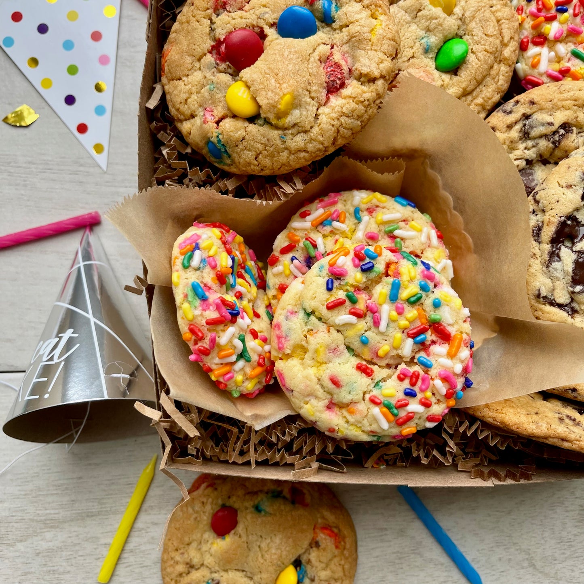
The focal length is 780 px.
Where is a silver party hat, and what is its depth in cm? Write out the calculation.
Pixel: (85, 361)
Edges: (65, 441), (98, 240)
Size in pixels = √((98 − 65)² + (441 − 240)²) = 204 px
True size ≈ 8.0 cm
Distance = focal length × true size / size in pixels = 780 × 8.0 / 204 = 30.6 cm
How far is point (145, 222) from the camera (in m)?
0.263
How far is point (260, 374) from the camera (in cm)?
27.5
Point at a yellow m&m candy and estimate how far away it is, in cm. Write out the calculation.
Pixel: (241, 100)
Edges: (230, 85), (253, 115)
Size in pixels = √((253 − 230)² + (115 − 85)²) = 38 px
True size ≈ 1.3 cm
Distance = focal length × true size / size in pixels = 780 × 1.3 / 38 = 26.7 cm
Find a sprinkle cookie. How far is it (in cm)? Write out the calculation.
Pixel: (372, 345)
Edges: (272, 336), (472, 355)
Size in pixels = √((472 − 272)² + (355 − 336)²) = 201 px
True size ≈ 6.9 cm
Distance = focal length × true size / size in pixels = 780 × 6.9 / 201 = 26.8 cm
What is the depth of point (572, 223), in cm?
28.5
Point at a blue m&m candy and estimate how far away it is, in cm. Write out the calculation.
Pixel: (296, 23)
Edges: (278, 23), (316, 23)
Size in pixels = 316 − 278 = 38 px
True size ≈ 1.3 cm
Distance = focal length × true size / size in pixels = 780 × 1.3 / 38 = 26.7 cm
